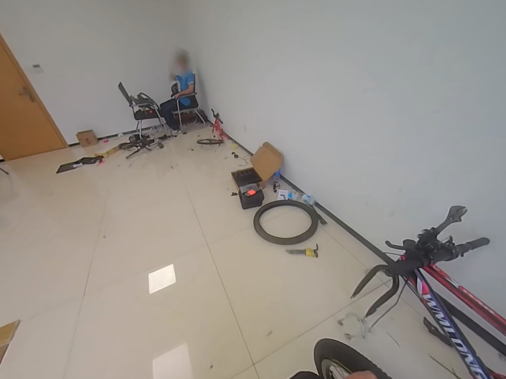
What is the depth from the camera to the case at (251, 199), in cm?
187.1
